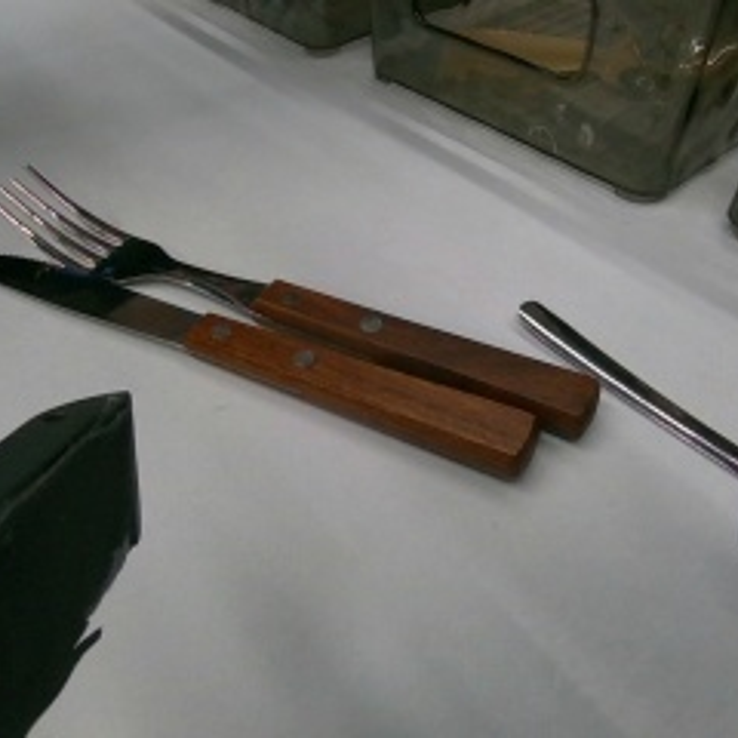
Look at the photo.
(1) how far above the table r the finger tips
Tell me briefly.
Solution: The drop is 4.8 cm.
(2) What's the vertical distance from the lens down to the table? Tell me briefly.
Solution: It's 13.7 cm up.
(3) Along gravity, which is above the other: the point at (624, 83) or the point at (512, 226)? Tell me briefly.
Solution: It's the point at (624, 83).
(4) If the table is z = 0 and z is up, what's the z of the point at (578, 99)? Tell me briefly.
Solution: It's 2.7 cm up.
